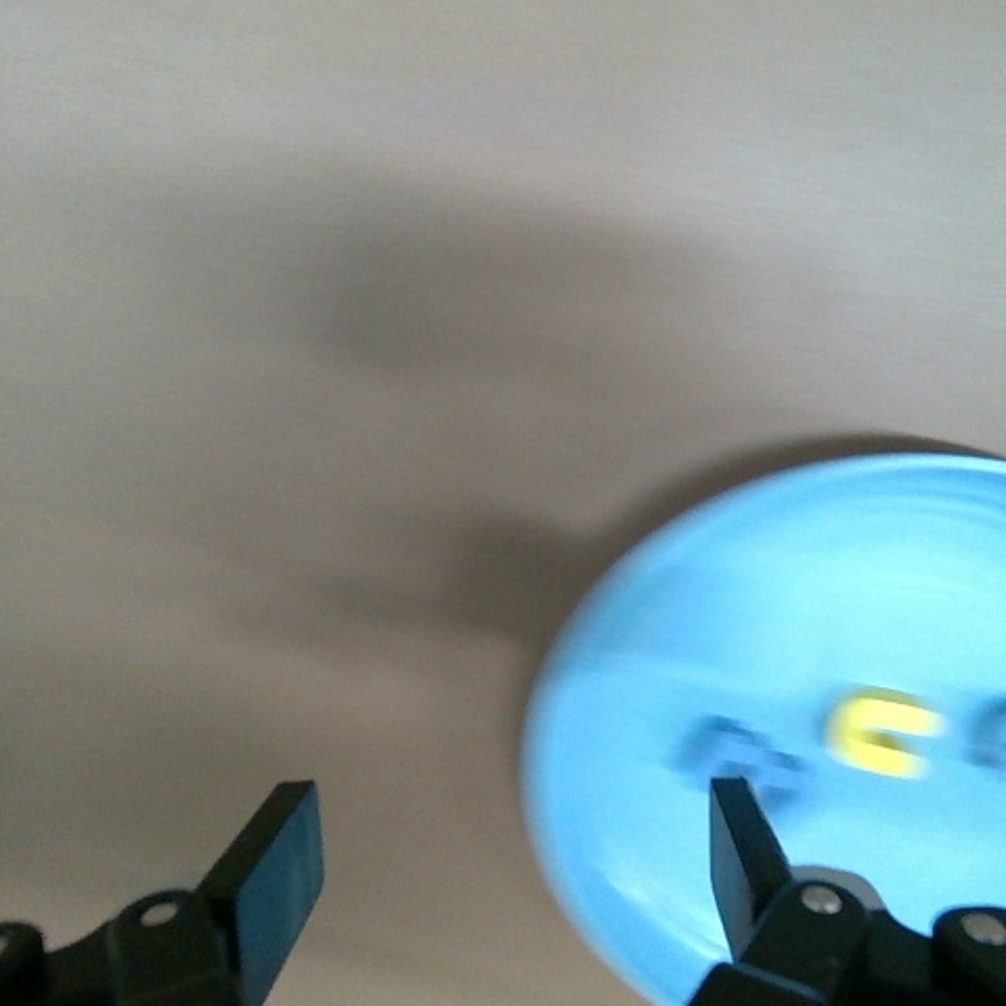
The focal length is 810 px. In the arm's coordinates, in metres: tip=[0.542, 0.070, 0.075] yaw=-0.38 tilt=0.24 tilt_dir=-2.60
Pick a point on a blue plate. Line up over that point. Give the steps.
Blue plate: at (879, 631)
Spot straight below the gripper: (557, 663)
Offset right in the image ≈ 0.087 m
Offset up in the image ≈ 0.006 m
Image right, in the arm's axes = (cos(yaw), sin(yaw)) = (cos(-0.38), sin(-0.38)) = (0.929, -0.371)
Image up, in the arm's axes = (-sin(yaw), cos(yaw)) = (0.371, 0.929)
Move = offset right * image right + offset up * image up = 0.087 * (0.929, -0.371) + 0.006 * (0.371, 0.929) = (0.083, -0.027) m
Goal = tip + move = (0.542, 0.070) + (0.083, -0.027) = (0.625, 0.043) m
Length of the move = sqrt(0.083^2 + (-0.027)^2) = 0.087 m
Lined up to begin with (within 0.02 m)? 0.087 >= 0.02, so no
